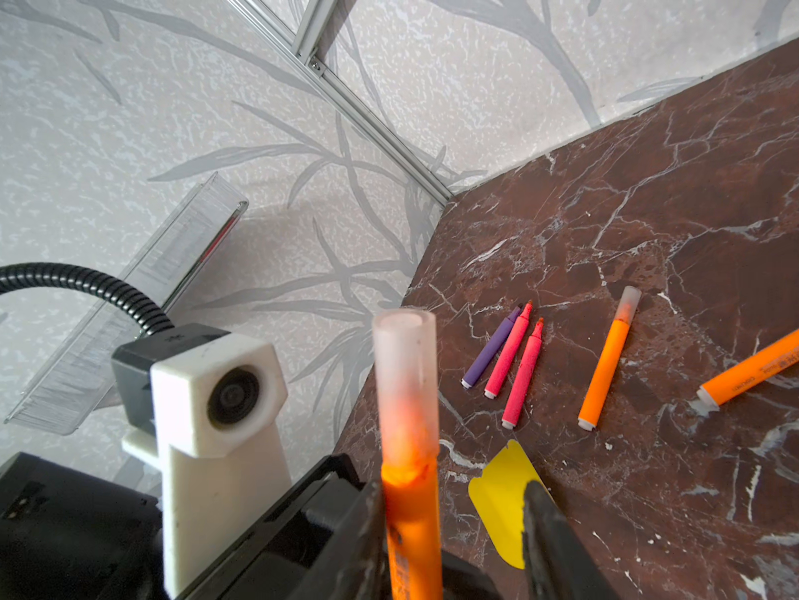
If a finger tracing straight across the picture must touch the bare orange pen at (797,348) before the capped orange pen at (605,364), does it start from the left or right?
1) right
2) left
Answer:
1) right
A tray lid slides in from the camera's right side. Which is hidden first: the bare orange pen at (797,348) or the purple pen at (491,345)?
1) the purple pen
2) the bare orange pen
Answer:
2) the bare orange pen
Making a collage where they overlap and the real depth order is kept, which of the bare orange pen at (797,348) or the purple pen at (491,345) goes in front?
1) the bare orange pen
2) the purple pen
Answer:
1) the bare orange pen
If the camera may only move in a straight line, which of the bare orange pen at (797,348) or the purple pen at (491,345) is the shorter trip to bump?
1) the bare orange pen
2) the purple pen
Answer:
1) the bare orange pen
